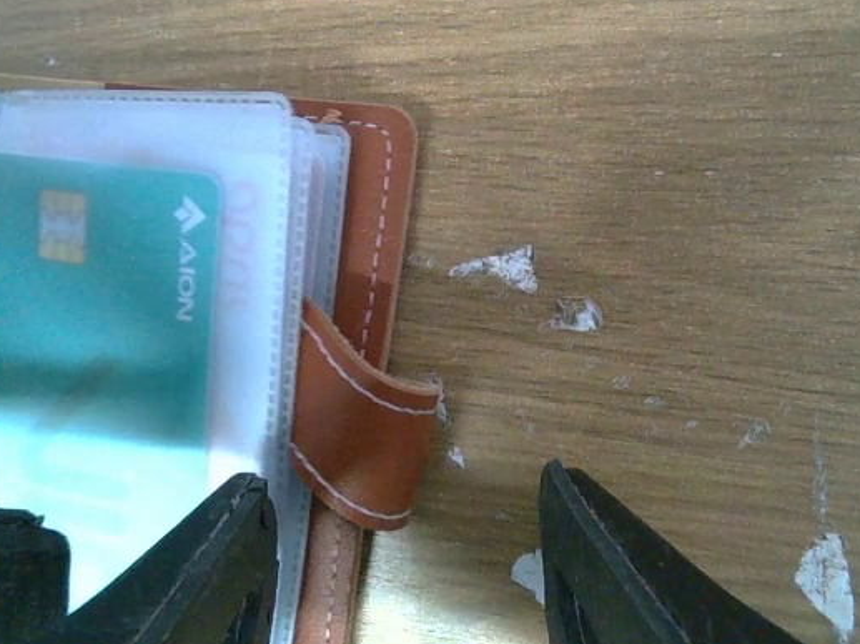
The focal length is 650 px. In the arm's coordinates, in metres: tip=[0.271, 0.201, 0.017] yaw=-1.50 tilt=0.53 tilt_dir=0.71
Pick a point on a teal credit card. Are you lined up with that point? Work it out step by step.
Teal credit card: at (67, 298)
Where the gripper would land: (408, 509)
Offset right in the picture ≈ -0.052 m
Offset up in the picture ≈ 0.032 m
Picture right, in the arm's axes = (cos(yaw), sin(yaw)) = (cos(-1.50), sin(-1.50)) = (0.071, -0.997)
Picture up, in the arm's axes = (-sin(yaw), cos(yaw)) = (0.997, 0.071)
Move = offset right × picture right + offset up × picture up = -0.052 × (0.071, -0.997) + 0.032 × (0.997, 0.071) = (0.028, 0.054) m
Goal = tip + move = (0.271, 0.201) + (0.028, 0.054) = (0.299, 0.255) m
Distance to move = √(0.028² + 0.054²) = 0.061 m
Lined up (within 0.02 m)? 0.061 ≥ 0.02, so no
